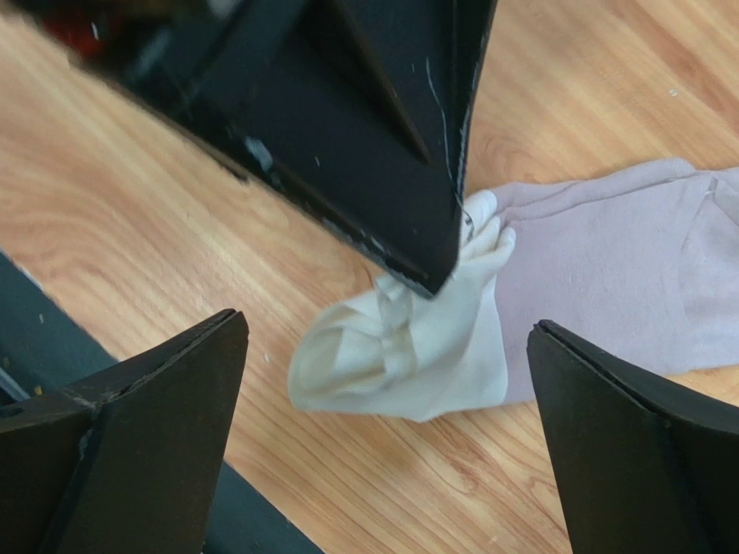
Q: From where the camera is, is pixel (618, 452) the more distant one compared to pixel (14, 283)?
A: No.
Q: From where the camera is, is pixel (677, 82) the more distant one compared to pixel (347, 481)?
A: Yes.
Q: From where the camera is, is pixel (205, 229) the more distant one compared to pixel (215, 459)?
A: Yes.
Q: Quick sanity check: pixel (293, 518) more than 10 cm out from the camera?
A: Yes.
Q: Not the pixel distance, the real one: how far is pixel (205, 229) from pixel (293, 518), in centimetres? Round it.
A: 12 cm.
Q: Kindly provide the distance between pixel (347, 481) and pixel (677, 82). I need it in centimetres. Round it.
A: 23 cm.
